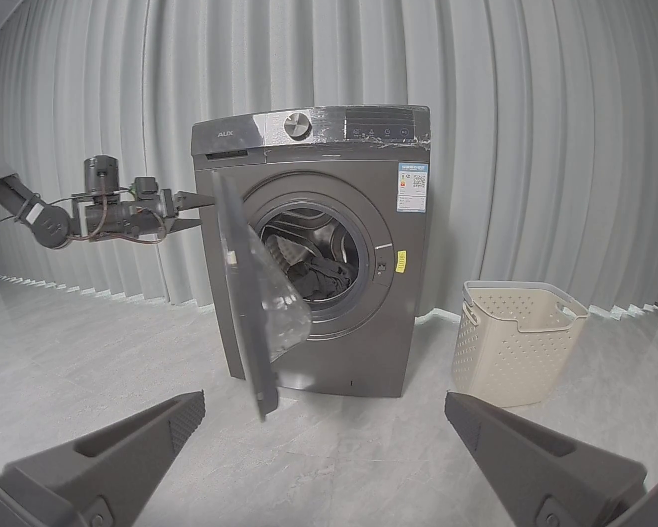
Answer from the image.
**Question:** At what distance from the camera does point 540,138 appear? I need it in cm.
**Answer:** Looks like 91.6 centimetres.

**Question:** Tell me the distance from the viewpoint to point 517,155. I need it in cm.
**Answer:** About 95.6 centimetres.

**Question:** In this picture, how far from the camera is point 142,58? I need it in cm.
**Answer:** That's 92.5 centimetres.

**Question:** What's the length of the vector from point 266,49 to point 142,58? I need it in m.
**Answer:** Looks like 0.692 metres.

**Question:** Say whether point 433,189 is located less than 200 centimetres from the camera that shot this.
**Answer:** yes

